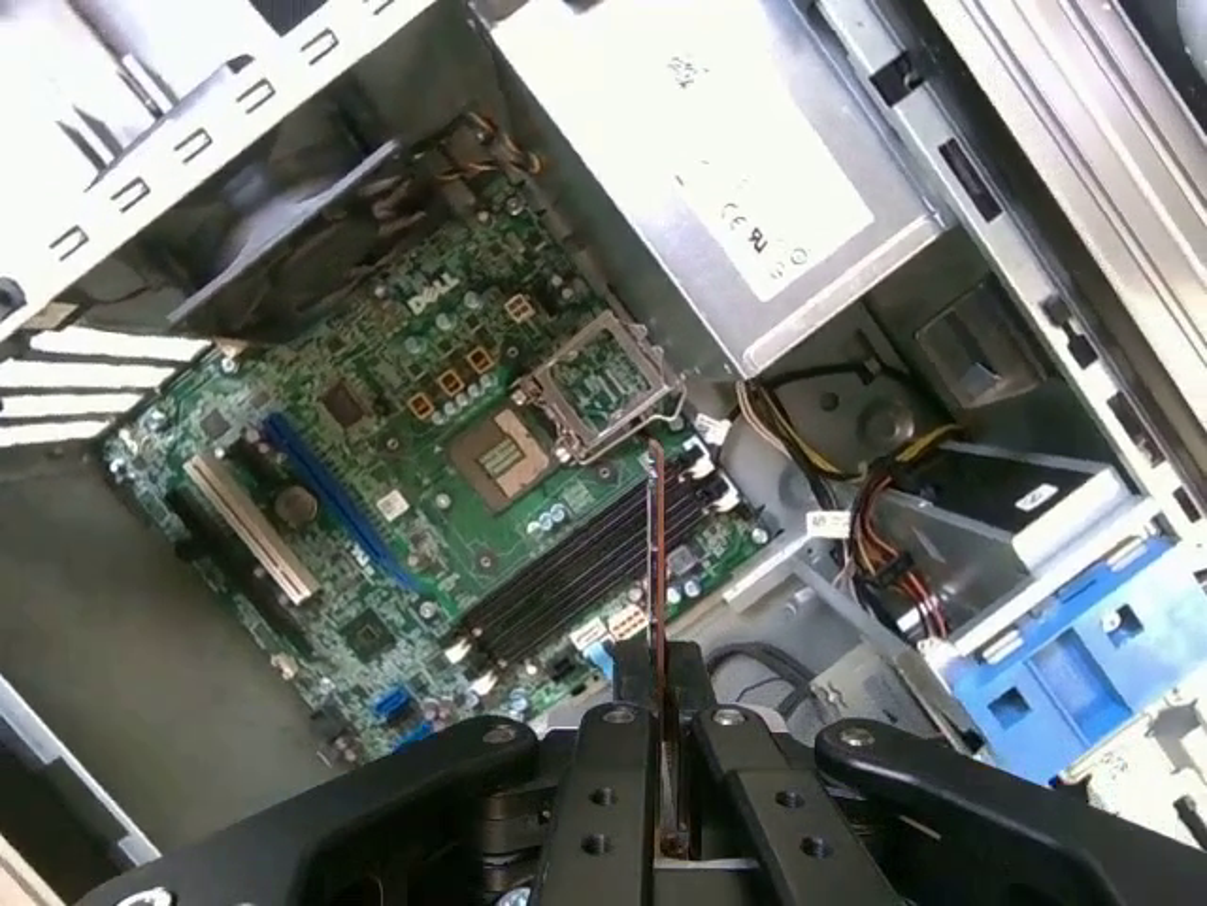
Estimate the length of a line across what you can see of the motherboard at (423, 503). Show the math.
Physical size: about 24.7 cm
Edge pixels: (252, 633), (644, 336)
Size in pixels = sqrt((644 - 252)^2 + (633 - 336)^2) = 492 px
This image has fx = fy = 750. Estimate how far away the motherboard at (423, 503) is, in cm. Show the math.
Depth = focal length * physical size / size in pixels = 750 * 24.7 / 492 = 37.7 cm
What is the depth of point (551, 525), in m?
0.375
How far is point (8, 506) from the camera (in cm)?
30.4
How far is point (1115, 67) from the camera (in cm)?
36.9
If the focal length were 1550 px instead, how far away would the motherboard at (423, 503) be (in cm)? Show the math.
Depth = focal length * physical size / size in pixels = 1550 * 24.7 / 492 = 77.8 cm
